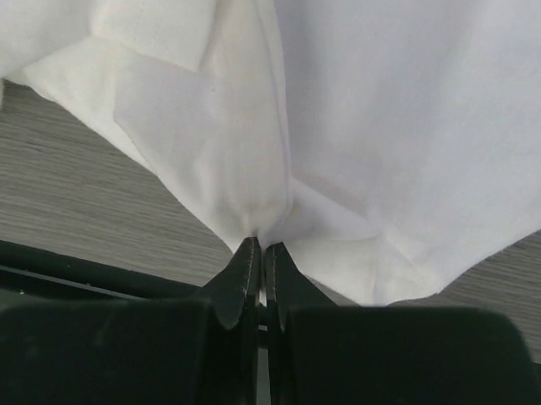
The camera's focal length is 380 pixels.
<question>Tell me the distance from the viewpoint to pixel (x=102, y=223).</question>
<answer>0.180 m</answer>
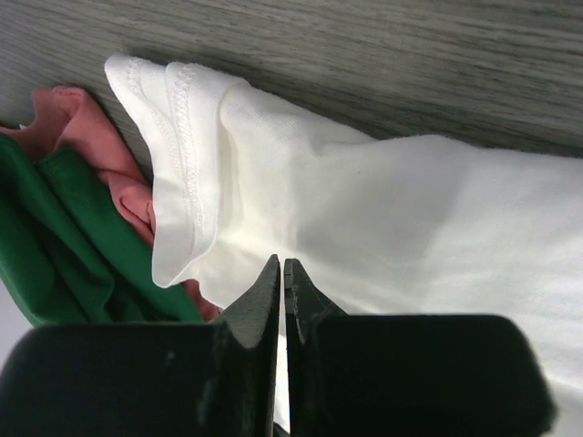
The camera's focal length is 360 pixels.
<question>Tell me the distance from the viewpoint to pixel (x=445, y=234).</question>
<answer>0.104 m</answer>
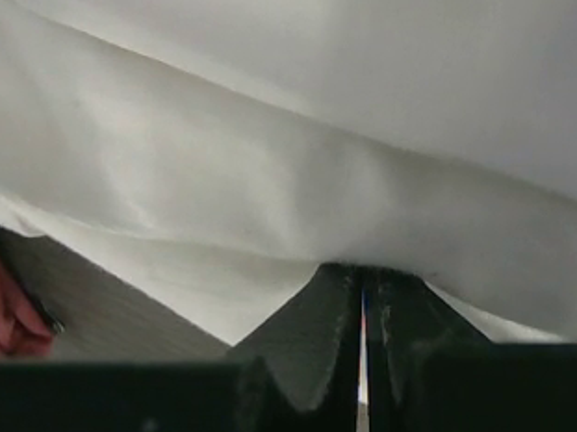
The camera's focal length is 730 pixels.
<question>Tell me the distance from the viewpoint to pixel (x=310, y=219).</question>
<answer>0.127 m</answer>
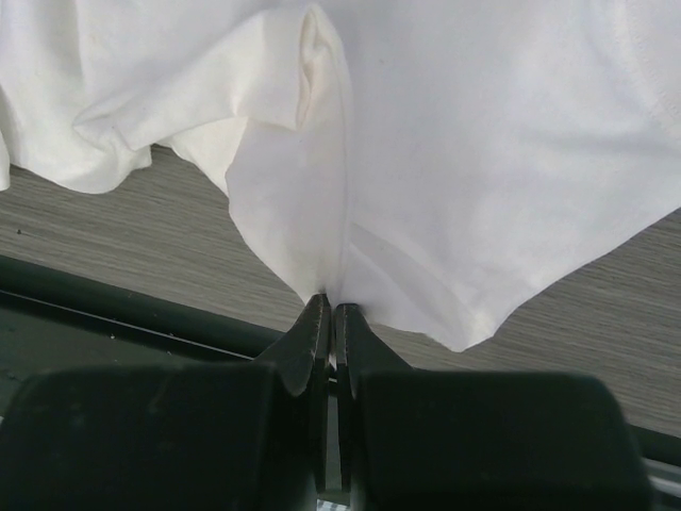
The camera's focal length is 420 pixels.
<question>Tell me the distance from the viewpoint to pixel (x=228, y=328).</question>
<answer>0.253 m</answer>
